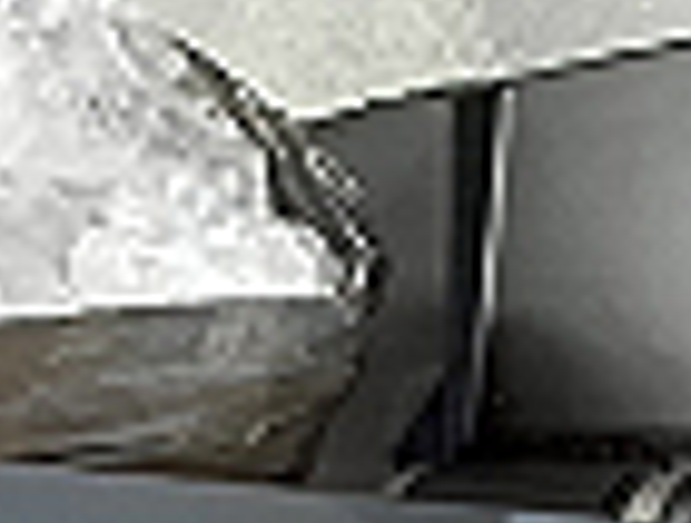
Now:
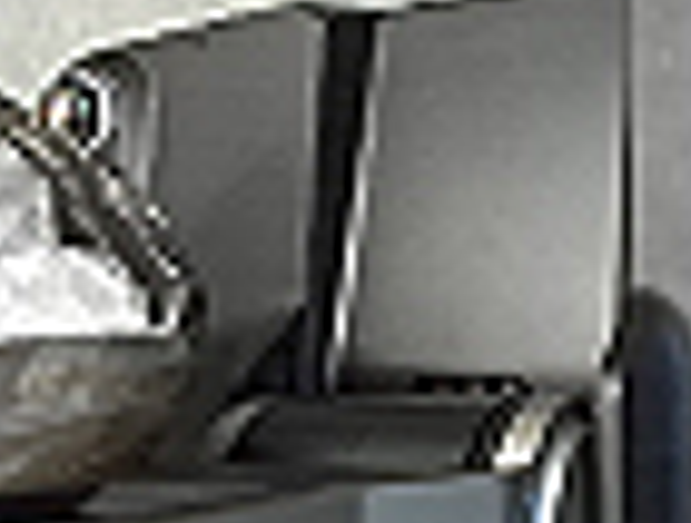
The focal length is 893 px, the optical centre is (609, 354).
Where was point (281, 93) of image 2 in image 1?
[437, 157]
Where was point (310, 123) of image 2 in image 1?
[463, 188]
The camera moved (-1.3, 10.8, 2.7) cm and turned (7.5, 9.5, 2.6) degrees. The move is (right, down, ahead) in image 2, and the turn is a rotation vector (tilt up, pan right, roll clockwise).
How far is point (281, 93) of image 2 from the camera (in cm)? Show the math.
In image 1: (437, 157)
Lens distortion: small
Corrected for the turn = (437, 157) rotated by (-7.5, -9.5, -2.6) degrees = (275, 282)
Disparity in y = 282 - 93 = 189 px
Pixels from centre = 282 - 354 = -72 px
Depth = (focal length · move down - pixels from centre · move ahead) / disparity = (893 · 10.8 - (-72) · 2.7) / 189 = (9644.4 - (-194.4)) / 189 = 9838.8 / 189 = 52.1 cm
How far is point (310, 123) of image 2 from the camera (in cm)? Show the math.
In image 1: (463, 188)
Lens distortion: small
Corrected for the turn = (463, 188) rotated by (-7.5, -9.5, -2.6) degrees = (304, 313)
Disparity in y = 313 - 123 = 190 px
Pixels from centre = 313 - 354 = -41 px
Depth = (focal length · move down - pixels from centre · move ahead) / disparity = (893 · 10.8 - (-41) · 2.7) / 190 = (9644.4 - (-110.7)) / 190 = 9755.1 / 190 = 51.3 cm
